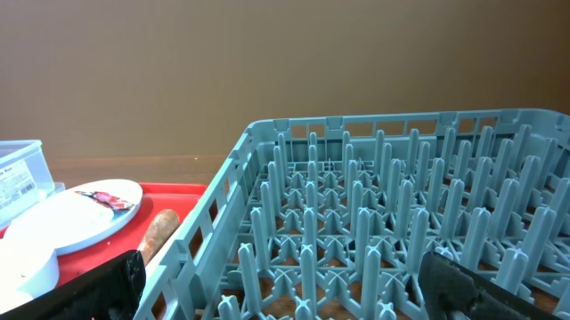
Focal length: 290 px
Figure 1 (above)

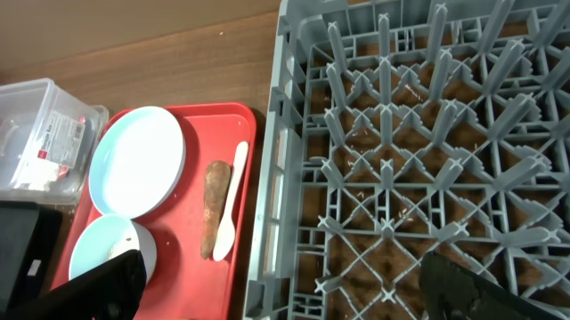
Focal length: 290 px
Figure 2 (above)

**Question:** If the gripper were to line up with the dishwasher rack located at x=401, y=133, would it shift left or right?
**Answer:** right

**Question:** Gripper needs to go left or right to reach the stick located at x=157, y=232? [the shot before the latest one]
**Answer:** left

